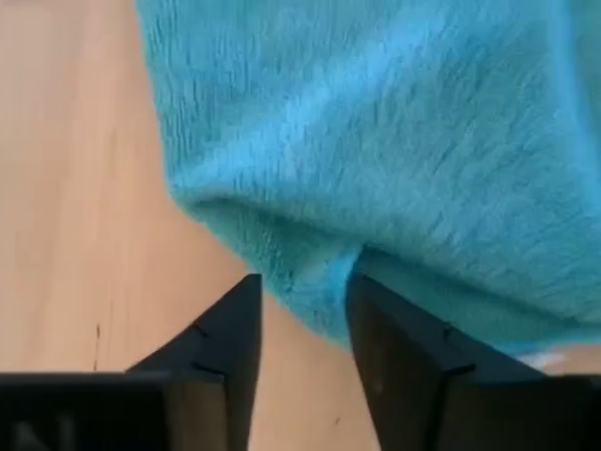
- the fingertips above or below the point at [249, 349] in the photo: above
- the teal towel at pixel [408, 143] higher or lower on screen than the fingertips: higher
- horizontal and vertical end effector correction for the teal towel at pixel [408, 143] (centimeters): right: 3, up: 4
